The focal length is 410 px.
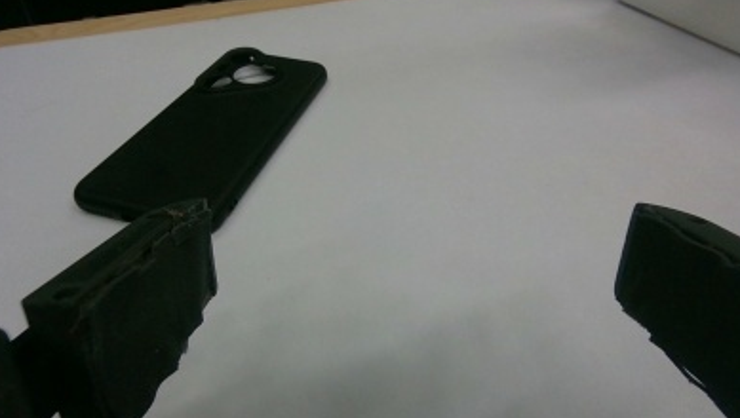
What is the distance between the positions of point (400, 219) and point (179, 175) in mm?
112

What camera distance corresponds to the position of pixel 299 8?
387 millimetres

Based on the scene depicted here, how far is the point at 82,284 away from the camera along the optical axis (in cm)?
5.8

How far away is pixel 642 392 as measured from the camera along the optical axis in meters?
0.148

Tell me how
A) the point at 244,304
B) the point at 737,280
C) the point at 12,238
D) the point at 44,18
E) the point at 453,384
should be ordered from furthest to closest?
the point at 44,18 → the point at 12,238 → the point at 244,304 → the point at 453,384 → the point at 737,280

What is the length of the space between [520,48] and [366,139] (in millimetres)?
182

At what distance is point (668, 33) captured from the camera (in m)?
0.368

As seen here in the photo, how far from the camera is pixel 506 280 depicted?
17.9cm

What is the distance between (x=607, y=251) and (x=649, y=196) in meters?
0.054

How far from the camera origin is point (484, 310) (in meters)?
0.169

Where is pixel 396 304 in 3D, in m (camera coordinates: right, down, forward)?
(0.011, 0.039, 0.170)

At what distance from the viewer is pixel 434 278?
180 millimetres

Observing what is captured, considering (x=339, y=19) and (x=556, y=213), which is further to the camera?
(x=339, y=19)

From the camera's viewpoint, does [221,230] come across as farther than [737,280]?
Yes

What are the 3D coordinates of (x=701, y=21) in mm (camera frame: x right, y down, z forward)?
(292, -165, 353)

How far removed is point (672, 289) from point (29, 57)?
1.328ft

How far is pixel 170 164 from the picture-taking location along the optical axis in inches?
8.39

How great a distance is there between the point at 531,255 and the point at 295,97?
0.168 meters

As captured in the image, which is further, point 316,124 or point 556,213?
point 316,124

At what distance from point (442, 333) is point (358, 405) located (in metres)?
0.042

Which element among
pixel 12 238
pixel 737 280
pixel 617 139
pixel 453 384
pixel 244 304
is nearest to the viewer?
pixel 737 280

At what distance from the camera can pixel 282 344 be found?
15.8 centimetres

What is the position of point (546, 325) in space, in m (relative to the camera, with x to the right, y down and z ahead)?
(0.071, 0.047, 0.165)
